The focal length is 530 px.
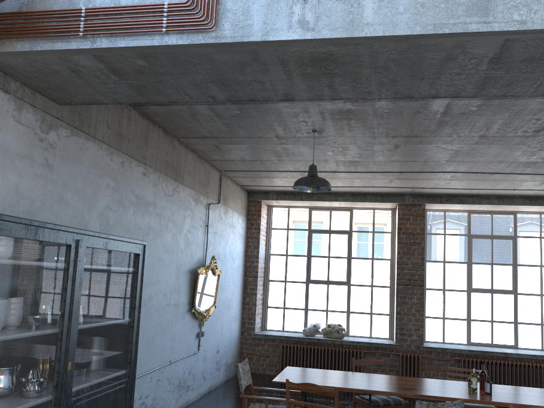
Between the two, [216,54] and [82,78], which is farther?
[82,78]

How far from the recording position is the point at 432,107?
5.69m

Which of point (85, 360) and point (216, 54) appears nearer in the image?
point (216, 54)

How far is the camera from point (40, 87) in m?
4.23

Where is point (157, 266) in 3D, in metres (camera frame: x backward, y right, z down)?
(-6.87, -1.50, 0.81)

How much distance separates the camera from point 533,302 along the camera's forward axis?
1111cm

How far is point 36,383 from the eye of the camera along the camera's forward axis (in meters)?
3.53

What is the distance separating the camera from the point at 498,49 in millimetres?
3207

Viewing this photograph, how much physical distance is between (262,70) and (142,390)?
4.54m

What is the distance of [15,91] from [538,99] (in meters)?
4.79

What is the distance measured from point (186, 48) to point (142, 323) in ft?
13.4

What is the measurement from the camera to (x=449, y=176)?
911cm

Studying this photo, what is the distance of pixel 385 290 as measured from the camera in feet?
38.4

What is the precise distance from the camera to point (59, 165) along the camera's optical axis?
470 cm

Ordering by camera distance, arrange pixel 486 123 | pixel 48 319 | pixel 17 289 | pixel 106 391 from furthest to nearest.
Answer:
pixel 486 123 > pixel 106 391 > pixel 48 319 > pixel 17 289

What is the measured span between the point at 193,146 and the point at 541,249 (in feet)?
25.5

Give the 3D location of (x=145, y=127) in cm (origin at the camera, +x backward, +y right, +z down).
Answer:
(-645, -154, -94)

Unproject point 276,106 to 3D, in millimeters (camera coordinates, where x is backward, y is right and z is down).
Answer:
(-5889, 53, -1083)

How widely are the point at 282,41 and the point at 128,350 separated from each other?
3167 mm

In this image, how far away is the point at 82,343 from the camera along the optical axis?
408cm

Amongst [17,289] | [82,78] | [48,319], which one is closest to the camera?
[17,289]

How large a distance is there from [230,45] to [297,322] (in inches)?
371

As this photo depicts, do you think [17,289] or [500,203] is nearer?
[17,289]
